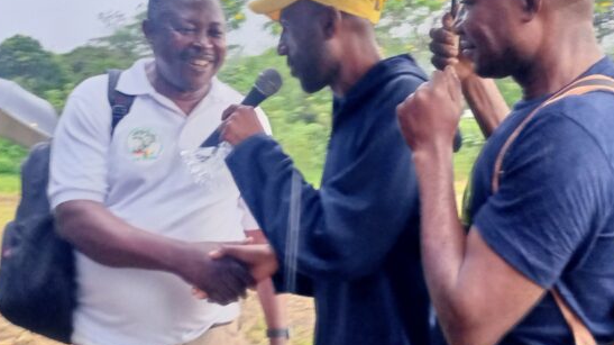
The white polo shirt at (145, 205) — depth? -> 2.19 m.
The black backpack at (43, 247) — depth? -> 2.23 m.
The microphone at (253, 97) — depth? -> 2.19 m.
